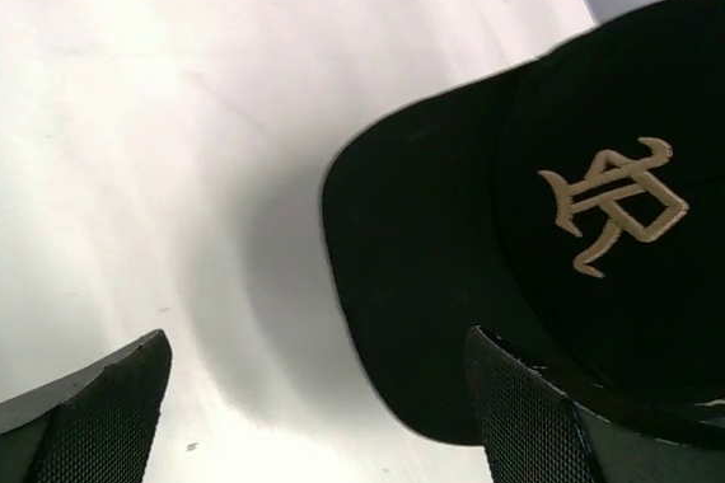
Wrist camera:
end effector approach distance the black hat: 73mm.
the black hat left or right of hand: Right.
